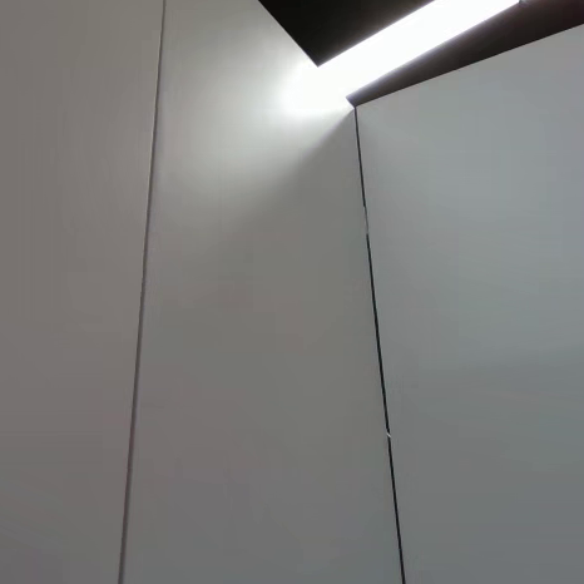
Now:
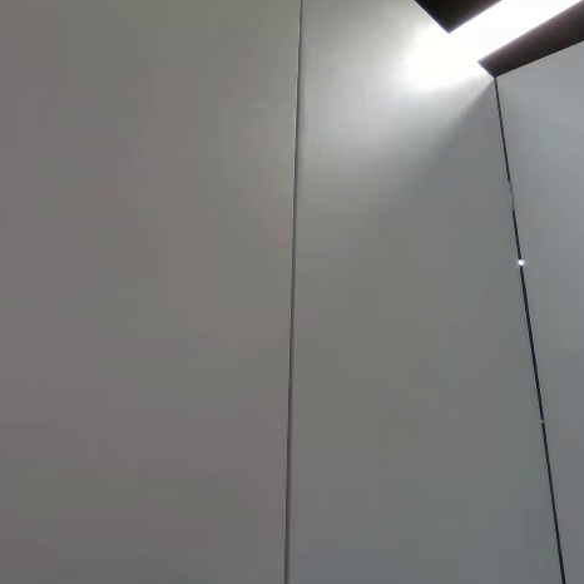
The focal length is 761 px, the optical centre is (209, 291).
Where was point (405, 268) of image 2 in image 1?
[260, 286]
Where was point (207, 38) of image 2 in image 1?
[60, 40]
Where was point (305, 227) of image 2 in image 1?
[158, 240]
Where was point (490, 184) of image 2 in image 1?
[346, 209]
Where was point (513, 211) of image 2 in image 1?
[367, 235]
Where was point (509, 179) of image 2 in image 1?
[364, 205]
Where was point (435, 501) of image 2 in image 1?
[281, 519]
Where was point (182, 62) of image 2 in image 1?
[31, 62]
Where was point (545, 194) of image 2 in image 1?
[396, 221]
